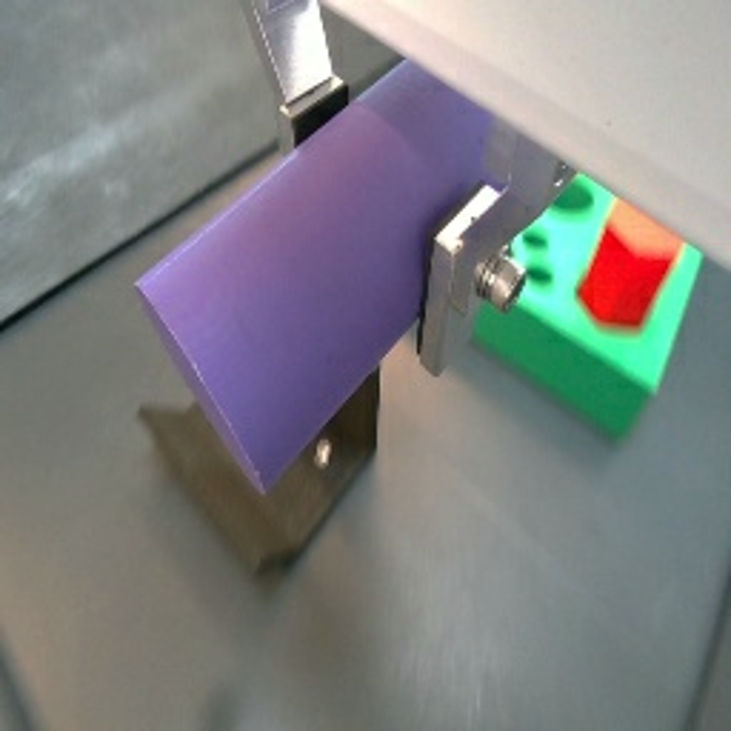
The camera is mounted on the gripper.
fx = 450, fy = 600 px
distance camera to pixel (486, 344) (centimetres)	36
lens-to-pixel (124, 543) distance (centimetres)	29
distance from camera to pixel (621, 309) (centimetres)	30
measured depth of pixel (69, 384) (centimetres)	35
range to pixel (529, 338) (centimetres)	33
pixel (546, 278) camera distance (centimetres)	34
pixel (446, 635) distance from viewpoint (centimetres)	26
